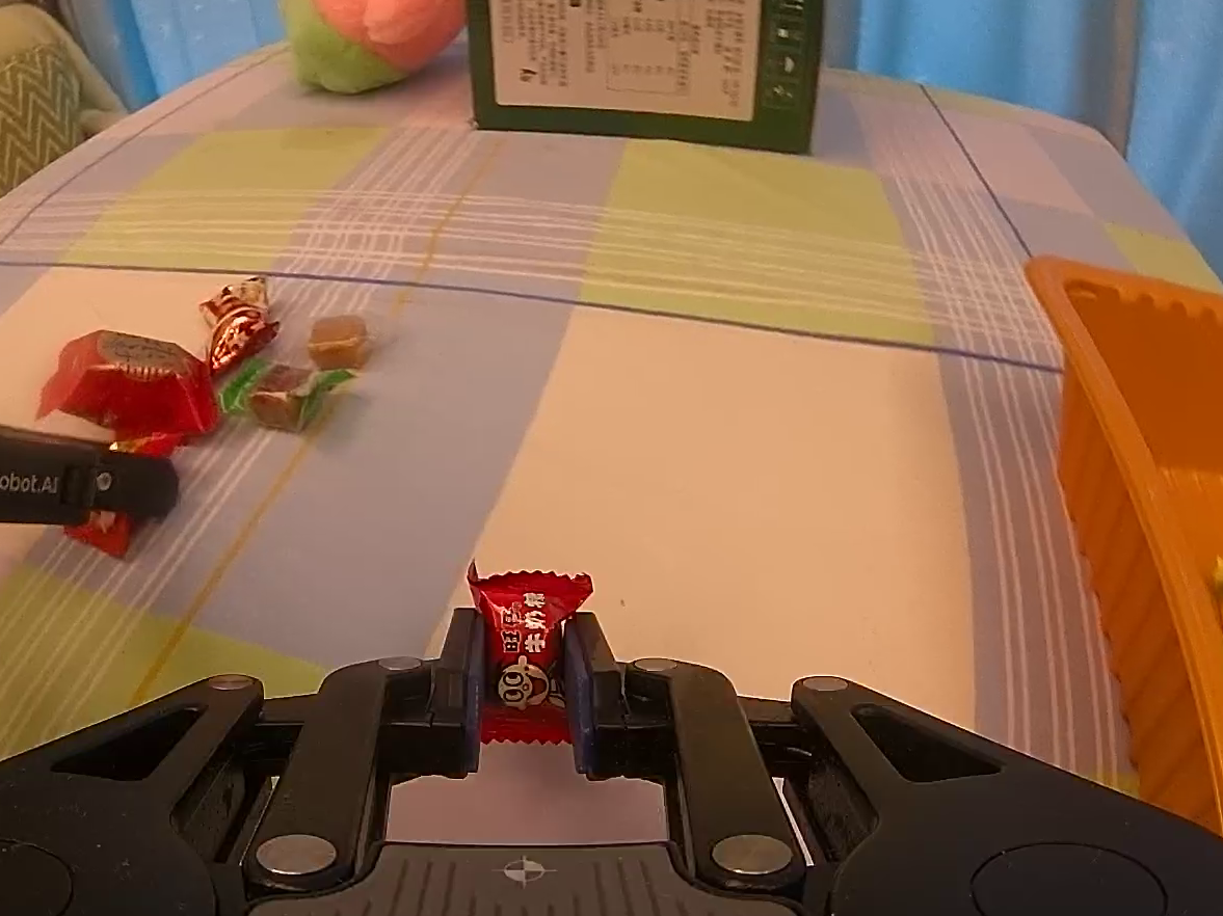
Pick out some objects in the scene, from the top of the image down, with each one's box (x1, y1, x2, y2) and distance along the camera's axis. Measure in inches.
1. brown candy: [308, 315, 371, 371]; 11.3 in
2. green wrapped candy: [219, 358, 354, 432]; 10.2 in

